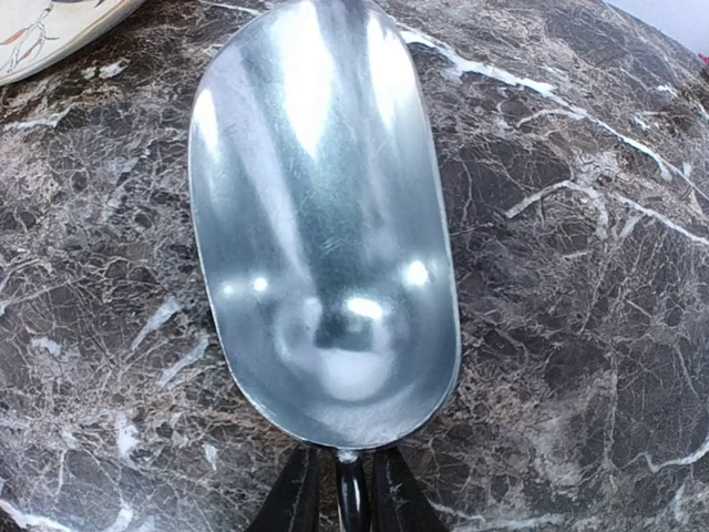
the metal scoop offset from gripper (L/R): 0.9 centimetres to the left
axial distance tip to the metal scoop: 3.5 centimetres
